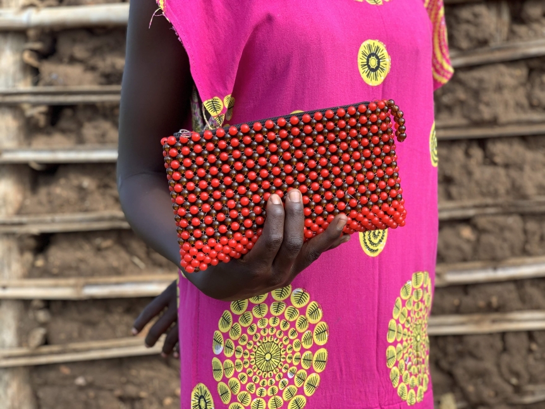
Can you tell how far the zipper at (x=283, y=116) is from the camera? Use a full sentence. From where the picture was taken, the zipper at (x=283, y=116) is about 27.9in away.
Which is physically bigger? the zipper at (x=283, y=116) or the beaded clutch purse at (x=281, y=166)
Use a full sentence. When sizing up the zipper at (x=283, y=116) and the beaded clutch purse at (x=281, y=166), the larger one is the beaded clutch purse.
